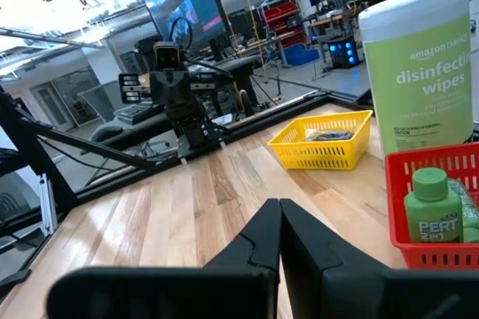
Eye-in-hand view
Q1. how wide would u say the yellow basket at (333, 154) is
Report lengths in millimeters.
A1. approx. 162 mm

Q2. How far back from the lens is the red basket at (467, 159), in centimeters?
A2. approx. 30.9 cm

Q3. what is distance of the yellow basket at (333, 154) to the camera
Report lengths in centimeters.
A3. approx. 44.3 cm

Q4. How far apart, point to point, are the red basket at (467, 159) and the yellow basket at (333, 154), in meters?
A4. approx. 0.172 m

